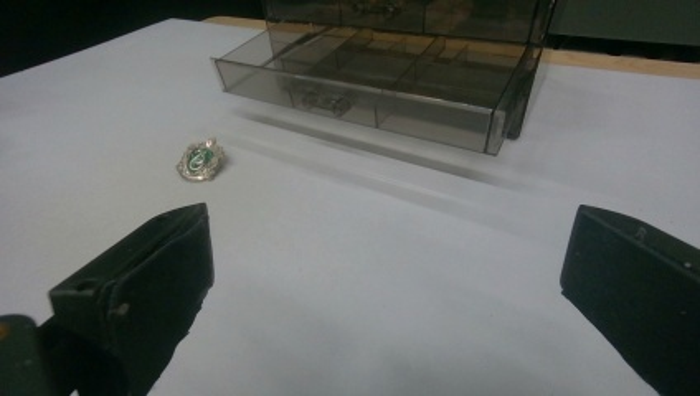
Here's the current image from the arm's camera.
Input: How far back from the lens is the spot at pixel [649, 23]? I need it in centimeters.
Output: The camera is 158.9 cm from the spot at pixel [649, 23].
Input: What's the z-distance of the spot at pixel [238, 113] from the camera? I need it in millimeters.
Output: 346 mm, roughly.
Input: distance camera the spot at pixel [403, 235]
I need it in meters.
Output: About 0.215 m from the camera.
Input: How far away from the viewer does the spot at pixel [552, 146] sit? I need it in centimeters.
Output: Maybe 26.9 cm.
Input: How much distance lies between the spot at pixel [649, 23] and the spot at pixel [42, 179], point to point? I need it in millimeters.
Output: Around 2186 mm.
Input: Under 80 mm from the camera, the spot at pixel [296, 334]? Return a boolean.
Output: false
